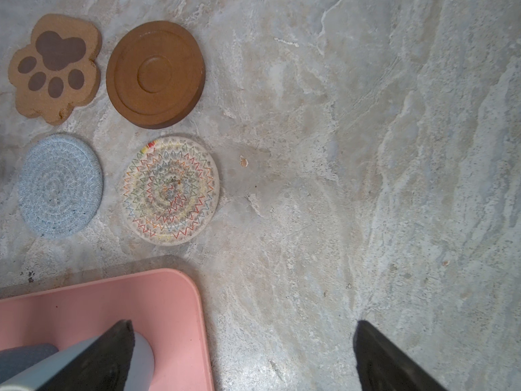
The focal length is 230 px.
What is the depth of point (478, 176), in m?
0.20
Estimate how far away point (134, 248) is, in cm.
23.9
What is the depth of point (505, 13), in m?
0.21
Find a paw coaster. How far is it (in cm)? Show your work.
Position in the image: (53, 73)
Endpoints: (41, 115), (72, 17)
Size in the image = √((72 − 41)² + (115 − 17)²) = 103 px
Real size ≈ 11.6 cm
Depth = focal length × real size ÷ size in the image = 230 × 11.6 ÷ 103 = 25.9 cm
